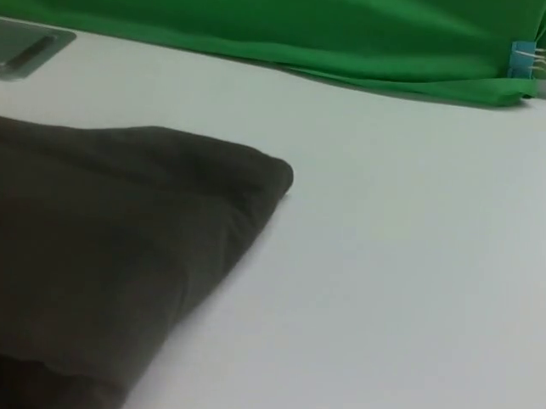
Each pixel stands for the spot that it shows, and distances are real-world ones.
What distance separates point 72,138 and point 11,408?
0.202 metres

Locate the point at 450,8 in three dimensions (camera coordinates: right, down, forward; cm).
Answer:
(14.9, -16.6, 64.1)

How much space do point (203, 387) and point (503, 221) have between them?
0.766 ft

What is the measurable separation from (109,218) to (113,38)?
0.364 meters

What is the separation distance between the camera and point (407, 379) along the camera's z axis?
35.2 cm

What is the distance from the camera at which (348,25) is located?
66.2cm

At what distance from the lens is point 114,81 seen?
0.612m

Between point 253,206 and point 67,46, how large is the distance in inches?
12.38

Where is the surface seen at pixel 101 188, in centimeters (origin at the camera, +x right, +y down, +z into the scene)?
(-8.9, -0.8, 41.2)

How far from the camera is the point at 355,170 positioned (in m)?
0.521

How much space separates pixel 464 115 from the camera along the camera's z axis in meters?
0.613

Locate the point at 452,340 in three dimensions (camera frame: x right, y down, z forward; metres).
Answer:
(0.089, 0.068, 0.377)

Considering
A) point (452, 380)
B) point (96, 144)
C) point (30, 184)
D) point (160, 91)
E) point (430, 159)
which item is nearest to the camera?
point (452, 380)

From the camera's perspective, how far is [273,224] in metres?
0.456

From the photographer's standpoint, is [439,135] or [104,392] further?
[439,135]

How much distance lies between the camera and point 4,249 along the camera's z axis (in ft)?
1.111

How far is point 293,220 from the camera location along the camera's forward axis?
0.462 meters

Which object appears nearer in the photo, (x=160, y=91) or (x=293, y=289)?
(x=293, y=289)

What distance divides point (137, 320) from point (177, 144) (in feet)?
0.575

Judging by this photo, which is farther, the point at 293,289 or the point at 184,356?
the point at 293,289

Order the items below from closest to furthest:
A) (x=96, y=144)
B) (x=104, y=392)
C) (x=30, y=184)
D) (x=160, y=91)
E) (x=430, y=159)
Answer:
(x=104, y=392), (x=30, y=184), (x=96, y=144), (x=430, y=159), (x=160, y=91)

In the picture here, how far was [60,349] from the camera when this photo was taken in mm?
294

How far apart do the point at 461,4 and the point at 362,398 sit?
1.340 ft
